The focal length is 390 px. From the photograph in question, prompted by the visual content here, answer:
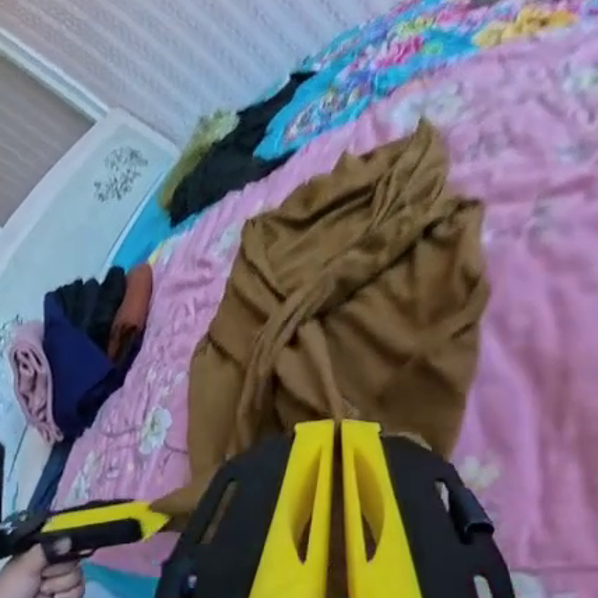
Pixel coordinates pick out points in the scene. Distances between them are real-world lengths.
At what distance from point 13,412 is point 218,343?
3.360 feet

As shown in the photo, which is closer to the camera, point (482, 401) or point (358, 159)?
point (482, 401)

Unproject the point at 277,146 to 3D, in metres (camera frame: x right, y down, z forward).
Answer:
(-0.053, -0.364, 0.926)

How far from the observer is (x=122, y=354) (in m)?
0.720

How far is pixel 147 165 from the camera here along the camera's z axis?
5.694 feet

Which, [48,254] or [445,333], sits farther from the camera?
[48,254]

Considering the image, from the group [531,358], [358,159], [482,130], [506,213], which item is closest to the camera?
[531,358]

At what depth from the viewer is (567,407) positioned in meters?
0.187

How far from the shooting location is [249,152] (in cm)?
104.3

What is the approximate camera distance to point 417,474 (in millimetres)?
84

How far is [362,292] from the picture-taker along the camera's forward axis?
36.3 cm

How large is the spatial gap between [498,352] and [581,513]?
0.388ft

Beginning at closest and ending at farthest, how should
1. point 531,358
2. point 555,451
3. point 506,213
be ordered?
point 555,451, point 531,358, point 506,213

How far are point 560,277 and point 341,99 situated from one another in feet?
2.421

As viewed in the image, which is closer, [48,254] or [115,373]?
[115,373]

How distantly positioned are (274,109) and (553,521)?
121.4 cm

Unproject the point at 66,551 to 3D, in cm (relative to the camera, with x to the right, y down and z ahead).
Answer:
(-17.5, 16.6, 21.4)

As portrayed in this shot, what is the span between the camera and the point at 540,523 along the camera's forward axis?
6.32 inches

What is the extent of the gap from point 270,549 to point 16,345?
0.794 meters

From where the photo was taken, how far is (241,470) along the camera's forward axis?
8.9 cm

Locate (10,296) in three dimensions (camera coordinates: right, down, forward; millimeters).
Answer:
(-990, -76, 1182)

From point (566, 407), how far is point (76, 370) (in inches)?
29.48

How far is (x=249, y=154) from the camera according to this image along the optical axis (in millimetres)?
1037
